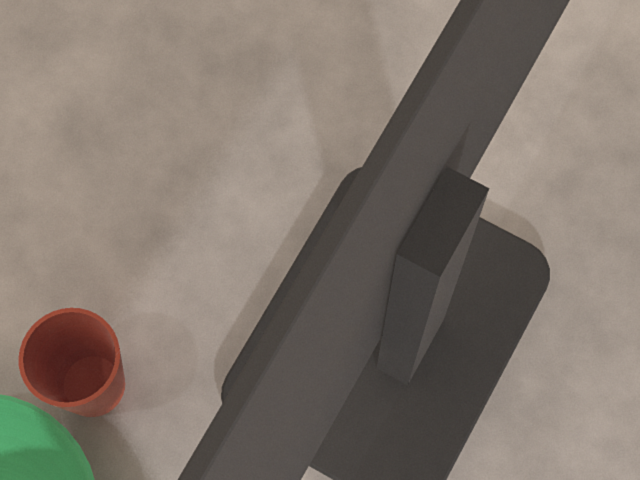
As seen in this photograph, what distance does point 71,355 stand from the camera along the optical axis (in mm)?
909

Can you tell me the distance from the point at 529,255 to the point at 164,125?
292 millimetres

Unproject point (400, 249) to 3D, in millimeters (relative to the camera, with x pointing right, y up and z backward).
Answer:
(41, -5, -659)

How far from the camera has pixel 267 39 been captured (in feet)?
3.301

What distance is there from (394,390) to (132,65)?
12.77 inches

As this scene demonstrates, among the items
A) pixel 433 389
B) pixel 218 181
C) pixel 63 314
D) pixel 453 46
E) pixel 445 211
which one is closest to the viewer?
pixel 453 46

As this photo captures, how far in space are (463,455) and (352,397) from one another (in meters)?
0.088

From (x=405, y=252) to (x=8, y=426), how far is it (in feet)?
1.198

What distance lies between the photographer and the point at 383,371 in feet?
2.992

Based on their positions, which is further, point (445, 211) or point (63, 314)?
point (63, 314)

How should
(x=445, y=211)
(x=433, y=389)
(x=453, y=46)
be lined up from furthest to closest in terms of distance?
(x=433, y=389) > (x=445, y=211) > (x=453, y=46)

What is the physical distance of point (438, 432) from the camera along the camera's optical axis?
90.0cm

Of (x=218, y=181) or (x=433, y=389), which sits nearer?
(x=433, y=389)

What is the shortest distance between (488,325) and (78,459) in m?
0.301

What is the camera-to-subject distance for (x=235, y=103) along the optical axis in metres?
0.989

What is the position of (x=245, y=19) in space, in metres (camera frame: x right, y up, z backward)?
(-0.058, 0.173, -1.012)

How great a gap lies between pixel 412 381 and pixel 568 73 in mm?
274

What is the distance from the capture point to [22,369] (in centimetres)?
83.3

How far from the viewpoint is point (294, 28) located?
3.310 ft

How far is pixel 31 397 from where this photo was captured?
919 mm

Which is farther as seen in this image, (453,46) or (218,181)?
(218,181)

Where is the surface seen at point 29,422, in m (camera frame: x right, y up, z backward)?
(-0.198, -0.124, -0.879)

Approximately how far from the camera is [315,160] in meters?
0.975
